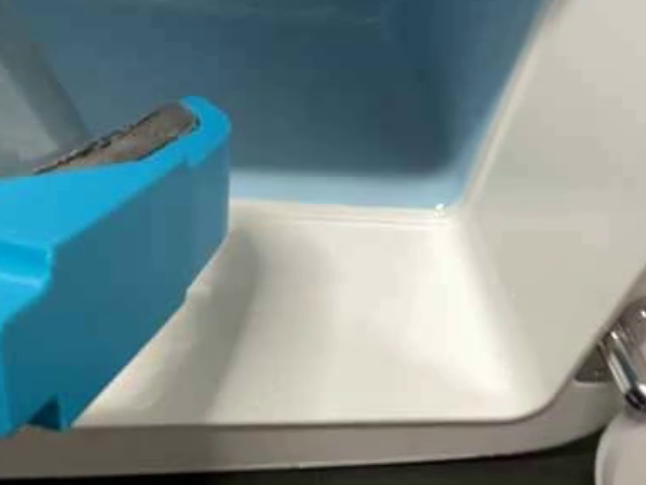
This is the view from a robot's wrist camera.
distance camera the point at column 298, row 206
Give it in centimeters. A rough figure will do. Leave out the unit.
25
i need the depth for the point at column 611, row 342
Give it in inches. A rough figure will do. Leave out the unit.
7
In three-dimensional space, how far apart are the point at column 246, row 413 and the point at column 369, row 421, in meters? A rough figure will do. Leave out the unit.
0.03
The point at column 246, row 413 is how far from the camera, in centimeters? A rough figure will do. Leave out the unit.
19
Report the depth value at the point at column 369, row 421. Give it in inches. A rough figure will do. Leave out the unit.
8
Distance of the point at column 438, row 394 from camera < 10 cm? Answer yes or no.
no
